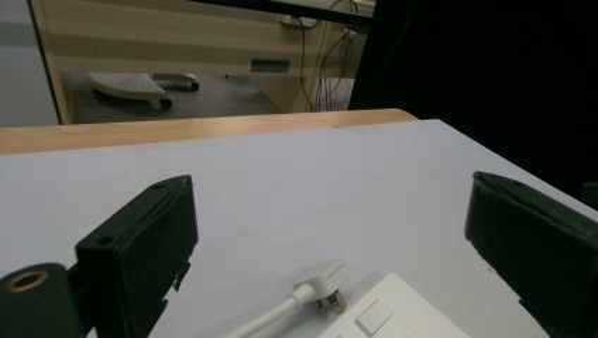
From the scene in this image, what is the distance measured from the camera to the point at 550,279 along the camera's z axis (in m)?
0.066

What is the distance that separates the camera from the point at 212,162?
37.2 centimetres

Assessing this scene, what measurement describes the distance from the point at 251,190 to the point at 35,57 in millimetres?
1206

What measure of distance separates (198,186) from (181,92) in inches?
71.94

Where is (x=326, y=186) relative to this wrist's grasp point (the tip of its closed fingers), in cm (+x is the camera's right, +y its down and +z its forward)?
(2.4, 1.4, 26.5)

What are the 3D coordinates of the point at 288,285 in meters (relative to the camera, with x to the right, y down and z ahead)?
(-0.009, 0.095, 0.251)

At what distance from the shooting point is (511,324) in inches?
10.34

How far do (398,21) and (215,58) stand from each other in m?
0.828

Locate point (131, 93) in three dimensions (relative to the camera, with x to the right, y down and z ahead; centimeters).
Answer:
(-87.9, -39.8, 159.8)

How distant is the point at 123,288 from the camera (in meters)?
0.059

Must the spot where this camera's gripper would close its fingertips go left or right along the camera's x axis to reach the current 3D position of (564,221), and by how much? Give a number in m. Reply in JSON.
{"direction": "right", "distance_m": 0.047}

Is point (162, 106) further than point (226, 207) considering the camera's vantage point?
Yes

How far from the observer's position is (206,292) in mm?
231

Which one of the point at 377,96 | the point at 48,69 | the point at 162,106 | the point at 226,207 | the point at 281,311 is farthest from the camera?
the point at 162,106

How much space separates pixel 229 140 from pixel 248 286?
233 millimetres

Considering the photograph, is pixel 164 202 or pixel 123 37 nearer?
pixel 164 202

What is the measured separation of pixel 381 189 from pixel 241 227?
0.643 ft

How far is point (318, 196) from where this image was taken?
359mm

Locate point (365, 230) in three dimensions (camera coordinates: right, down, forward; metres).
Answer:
(0.071, 0.065, 0.327)

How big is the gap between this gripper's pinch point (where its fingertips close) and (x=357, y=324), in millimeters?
139

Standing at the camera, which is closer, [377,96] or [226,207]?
[226,207]

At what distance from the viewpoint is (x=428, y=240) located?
13.13 inches

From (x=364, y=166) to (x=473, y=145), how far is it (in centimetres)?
29.6

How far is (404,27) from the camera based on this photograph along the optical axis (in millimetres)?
1237

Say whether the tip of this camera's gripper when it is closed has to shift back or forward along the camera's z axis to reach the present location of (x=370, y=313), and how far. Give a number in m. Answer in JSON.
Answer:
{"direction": "forward", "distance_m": 0.101}

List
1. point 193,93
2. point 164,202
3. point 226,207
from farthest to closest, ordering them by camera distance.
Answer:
1. point 193,93
2. point 226,207
3. point 164,202

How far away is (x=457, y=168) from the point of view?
496 millimetres
